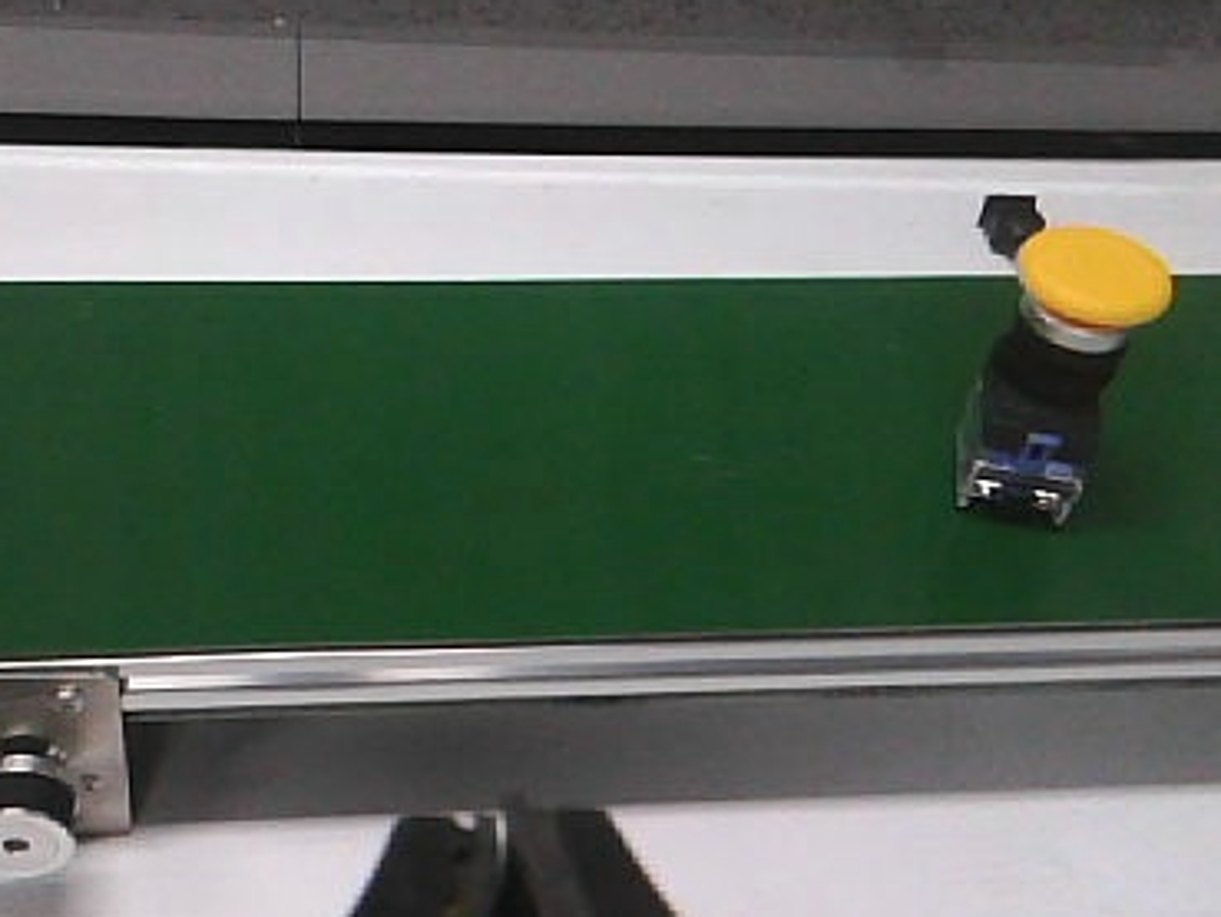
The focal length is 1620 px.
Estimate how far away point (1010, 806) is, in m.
0.465
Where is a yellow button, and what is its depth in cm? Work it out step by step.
Pixel: (1090, 273)
Edge pixels: (1016, 264), (1172, 290)
Size in pixels = √((1172 - 1016)² + (290 - 264)²) = 158 px
Actual size ≈ 3.9 cm
Depth = focal length × actual size / size in pixels = 1620 × 3.9 / 158 = 40.0 cm
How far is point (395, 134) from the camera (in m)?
0.680
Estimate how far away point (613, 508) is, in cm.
44.0
